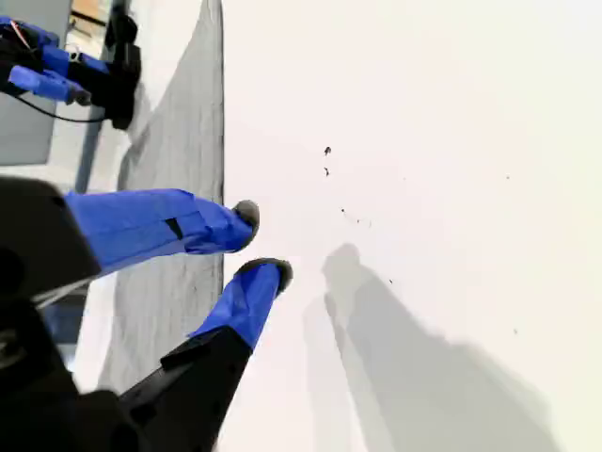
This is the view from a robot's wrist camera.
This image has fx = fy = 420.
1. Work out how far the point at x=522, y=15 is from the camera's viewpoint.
10 cm
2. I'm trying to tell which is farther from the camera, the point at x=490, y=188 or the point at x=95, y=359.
the point at x=95, y=359
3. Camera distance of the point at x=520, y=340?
9 cm
